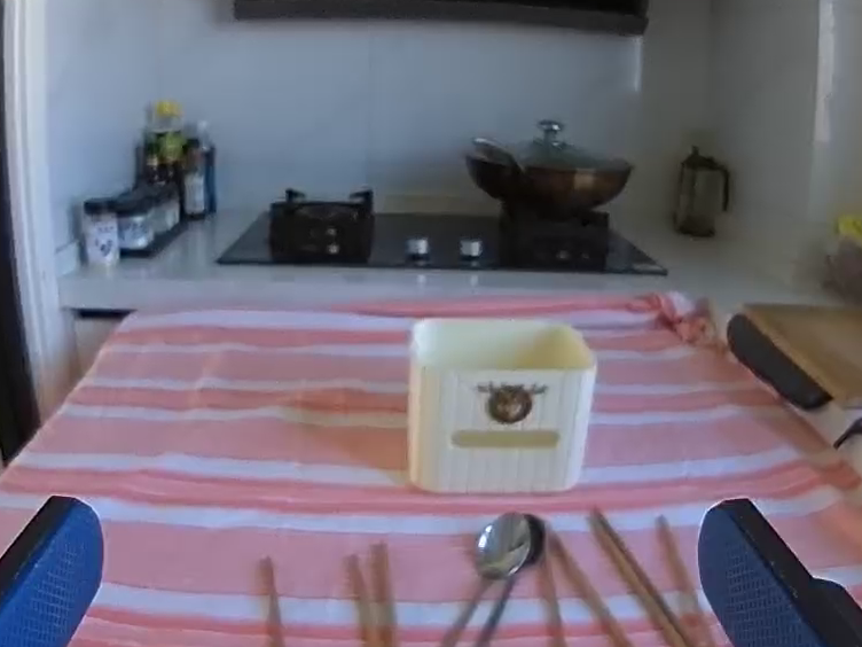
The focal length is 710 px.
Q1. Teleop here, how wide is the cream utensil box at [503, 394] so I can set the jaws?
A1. 160 mm

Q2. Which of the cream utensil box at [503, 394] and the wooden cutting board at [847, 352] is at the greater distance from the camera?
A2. The wooden cutting board

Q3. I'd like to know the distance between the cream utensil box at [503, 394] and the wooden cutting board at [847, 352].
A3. 496 mm

